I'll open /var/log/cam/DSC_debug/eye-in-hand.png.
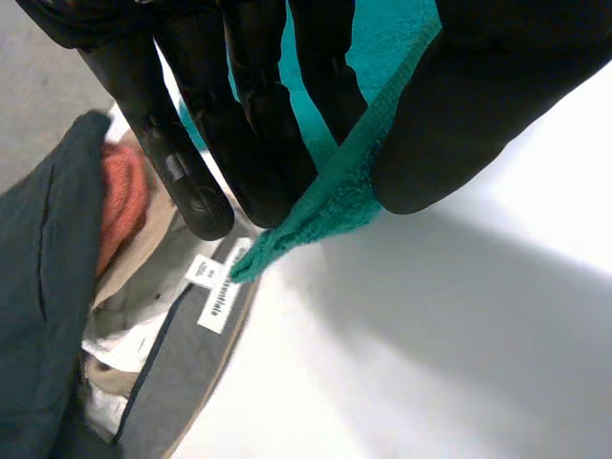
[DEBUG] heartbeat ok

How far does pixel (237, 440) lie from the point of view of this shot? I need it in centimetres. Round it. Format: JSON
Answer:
{"value_cm": 22}
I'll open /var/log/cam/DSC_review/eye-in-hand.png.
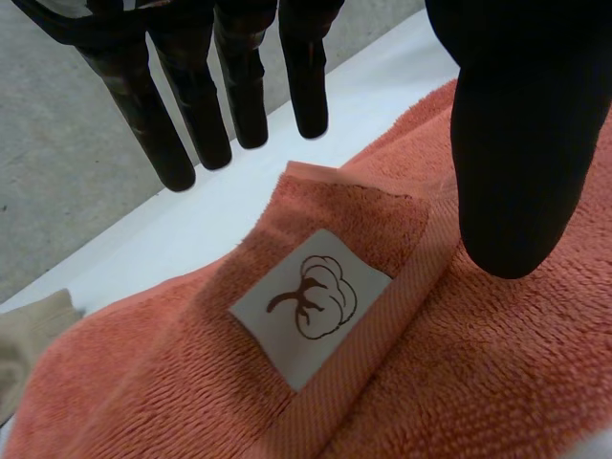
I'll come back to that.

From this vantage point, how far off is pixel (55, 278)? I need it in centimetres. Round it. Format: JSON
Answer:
{"value_cm": 47}
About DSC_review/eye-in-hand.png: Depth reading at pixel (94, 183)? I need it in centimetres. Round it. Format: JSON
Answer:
{"value_cm": 55}
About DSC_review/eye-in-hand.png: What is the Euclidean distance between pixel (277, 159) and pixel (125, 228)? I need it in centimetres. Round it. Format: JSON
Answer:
{"value_cm": 25}
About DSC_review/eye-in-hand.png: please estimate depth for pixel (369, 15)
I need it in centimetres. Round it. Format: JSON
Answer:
{"value_cm": 76}
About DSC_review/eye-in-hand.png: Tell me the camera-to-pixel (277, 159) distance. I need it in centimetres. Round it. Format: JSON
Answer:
{"value_cm": 39}
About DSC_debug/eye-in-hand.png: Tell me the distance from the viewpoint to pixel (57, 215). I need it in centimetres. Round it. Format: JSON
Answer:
{"value_cm": 28}
